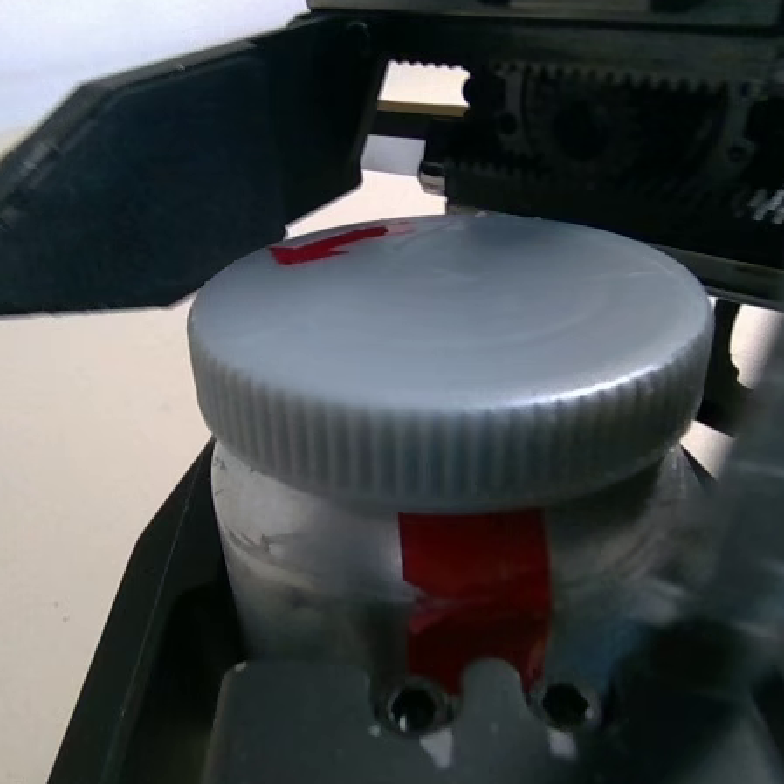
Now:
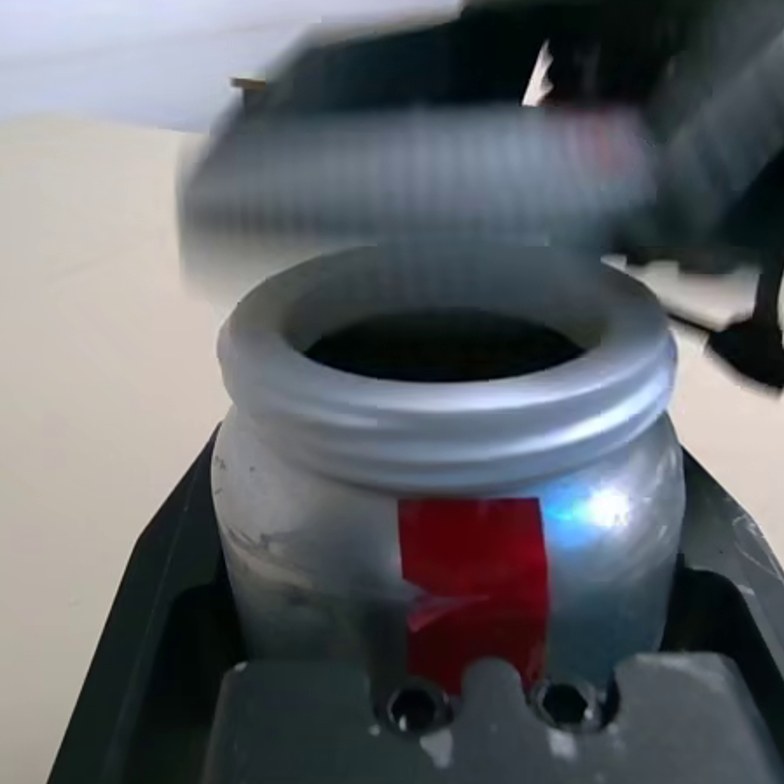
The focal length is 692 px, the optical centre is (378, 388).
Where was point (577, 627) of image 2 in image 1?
on the gripper
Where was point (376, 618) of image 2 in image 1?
on the gripper
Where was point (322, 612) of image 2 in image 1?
on the gripper
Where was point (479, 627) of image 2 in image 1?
on the gripper
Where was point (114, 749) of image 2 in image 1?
on the gripper
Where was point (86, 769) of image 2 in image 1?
on the gripper
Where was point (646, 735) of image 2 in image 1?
on the gripper
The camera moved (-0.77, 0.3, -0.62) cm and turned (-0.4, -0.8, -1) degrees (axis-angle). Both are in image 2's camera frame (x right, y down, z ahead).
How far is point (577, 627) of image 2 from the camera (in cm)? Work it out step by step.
Same point in image 1: it moves with the camera, so can't triangulate
Estimated depth ≈ 7.0 cm
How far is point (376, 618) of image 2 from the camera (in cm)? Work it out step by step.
Same point in image 1: it moves with the camera, so can't triangulate
Estimated depth ≈ 6.8 cm
